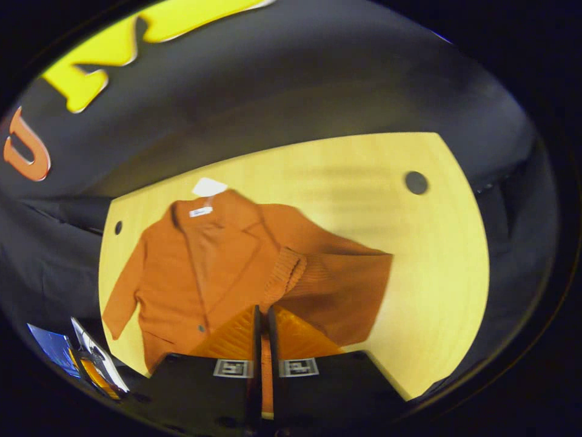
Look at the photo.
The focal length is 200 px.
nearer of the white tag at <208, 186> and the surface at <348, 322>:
The surface at <348, 322>
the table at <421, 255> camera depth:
271 millimeters
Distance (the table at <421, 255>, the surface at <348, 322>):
172 millimeters
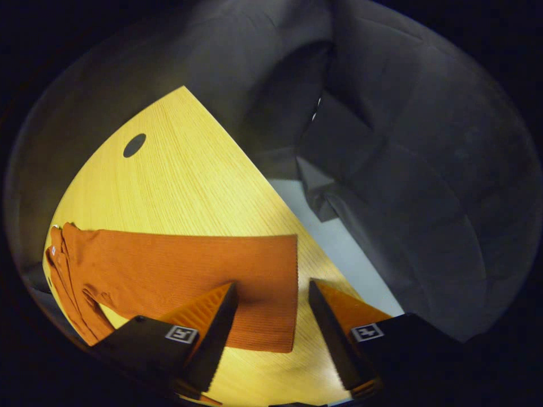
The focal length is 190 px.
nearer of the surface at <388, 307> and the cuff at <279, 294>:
The cuff at <279, 294>
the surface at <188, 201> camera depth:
171 millimeters
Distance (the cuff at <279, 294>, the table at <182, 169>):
175 millimeters
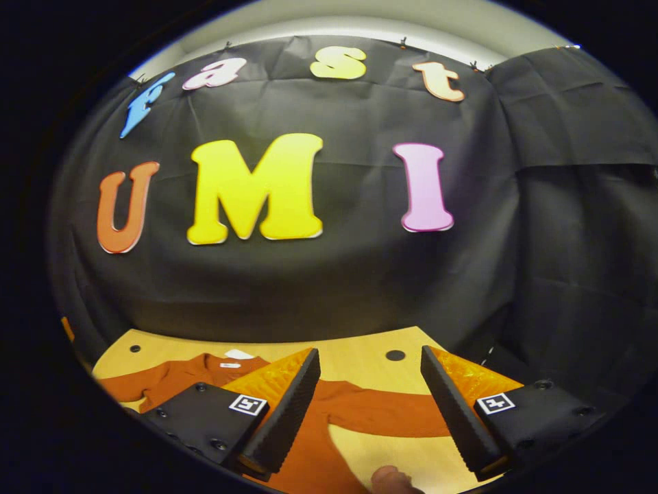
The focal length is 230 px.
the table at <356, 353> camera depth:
510 millimeters
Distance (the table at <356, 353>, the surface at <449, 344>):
382 millimeters
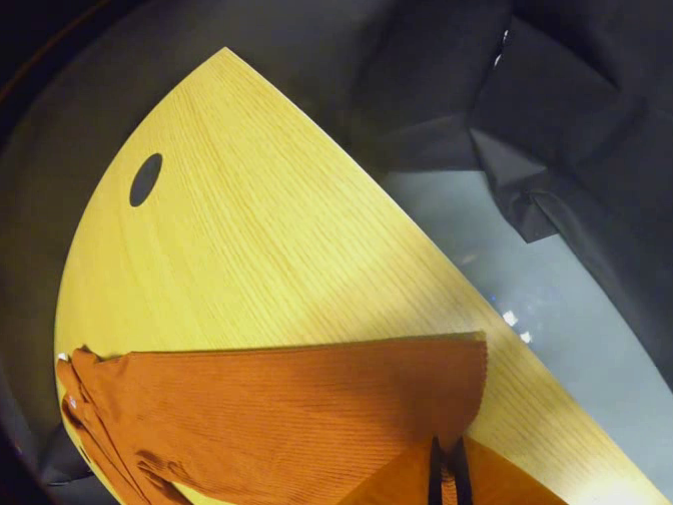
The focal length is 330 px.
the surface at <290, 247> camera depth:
153 millimeters
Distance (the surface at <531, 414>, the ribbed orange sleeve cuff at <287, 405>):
111 millimeters
